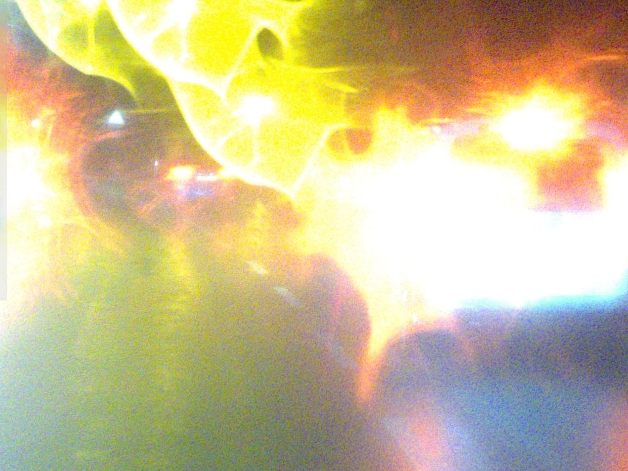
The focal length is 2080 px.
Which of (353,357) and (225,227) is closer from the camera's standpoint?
(353,357)

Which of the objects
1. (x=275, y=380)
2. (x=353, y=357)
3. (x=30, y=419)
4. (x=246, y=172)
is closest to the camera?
(x=30, y=419)

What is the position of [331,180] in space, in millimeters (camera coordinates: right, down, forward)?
(125, -374, 14278)

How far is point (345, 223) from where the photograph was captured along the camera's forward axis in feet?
47.5

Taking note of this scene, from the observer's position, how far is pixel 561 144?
14.5 m

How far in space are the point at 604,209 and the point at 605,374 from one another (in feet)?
3.76

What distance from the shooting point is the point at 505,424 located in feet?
47.5

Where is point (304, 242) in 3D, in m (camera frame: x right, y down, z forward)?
(-0.07, 0.05, 14.56)

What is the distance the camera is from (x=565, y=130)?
14.6 m

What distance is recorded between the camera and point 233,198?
49796 millimetres

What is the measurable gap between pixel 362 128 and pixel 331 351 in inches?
61.3

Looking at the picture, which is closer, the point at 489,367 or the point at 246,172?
the point at 489,367

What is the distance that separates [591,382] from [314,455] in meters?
4.01

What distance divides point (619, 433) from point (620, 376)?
398 millimetres

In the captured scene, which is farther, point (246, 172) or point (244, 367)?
point (246, 172)

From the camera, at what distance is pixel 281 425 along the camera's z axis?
12.0 m

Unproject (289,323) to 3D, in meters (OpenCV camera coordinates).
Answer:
(-0.17, 0.61, 14.57)

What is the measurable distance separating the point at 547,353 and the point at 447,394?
0.74m

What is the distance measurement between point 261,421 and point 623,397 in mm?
3441

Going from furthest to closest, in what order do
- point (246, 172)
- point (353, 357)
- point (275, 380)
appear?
point (246, 172) → point (353, 357) → point (275, 380)

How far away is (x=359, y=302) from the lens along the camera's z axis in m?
14.4

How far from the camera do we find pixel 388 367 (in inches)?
570

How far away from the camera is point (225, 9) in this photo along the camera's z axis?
211 ft
